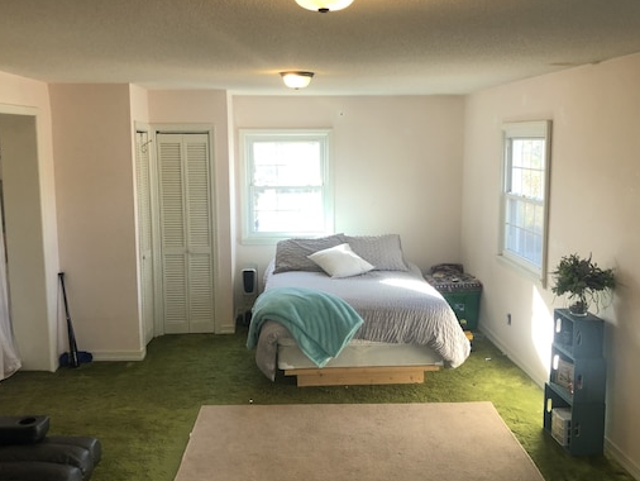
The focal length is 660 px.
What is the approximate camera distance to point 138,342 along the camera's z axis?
5740mm

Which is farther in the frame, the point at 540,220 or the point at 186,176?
the point at 186,176

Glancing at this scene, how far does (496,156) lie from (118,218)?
341 cm

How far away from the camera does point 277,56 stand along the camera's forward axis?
148 inches

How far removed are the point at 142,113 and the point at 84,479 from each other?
3.50 m

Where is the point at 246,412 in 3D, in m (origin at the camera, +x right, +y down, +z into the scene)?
(-0.52, 1.21, 4.65)

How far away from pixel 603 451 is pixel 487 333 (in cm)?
240

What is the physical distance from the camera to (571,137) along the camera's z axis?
14.9 ft

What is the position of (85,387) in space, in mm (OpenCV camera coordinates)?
(-1820, 1143, 5089)

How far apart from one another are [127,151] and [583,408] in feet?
13.0

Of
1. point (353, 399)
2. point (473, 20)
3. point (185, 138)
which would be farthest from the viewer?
point (185, 138)

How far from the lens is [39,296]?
533cm

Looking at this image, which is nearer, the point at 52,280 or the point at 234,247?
the point at 52,280

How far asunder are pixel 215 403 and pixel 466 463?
6.13ft

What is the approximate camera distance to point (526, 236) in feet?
18.2

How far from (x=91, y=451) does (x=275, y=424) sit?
133cm

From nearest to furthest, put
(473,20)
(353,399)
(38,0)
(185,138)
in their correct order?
1. (38,0)
2. (473,20)
3. (353,399)
4. (185,138)

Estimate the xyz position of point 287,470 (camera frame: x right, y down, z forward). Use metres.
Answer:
(-0.19, 1.33, 3.84)

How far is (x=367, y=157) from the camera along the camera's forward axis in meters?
7.06

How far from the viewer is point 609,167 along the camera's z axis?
4.04 m

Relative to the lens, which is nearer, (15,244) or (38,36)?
(38,36)

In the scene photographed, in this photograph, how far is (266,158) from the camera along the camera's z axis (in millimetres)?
7045

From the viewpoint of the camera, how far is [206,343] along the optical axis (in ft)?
20.3
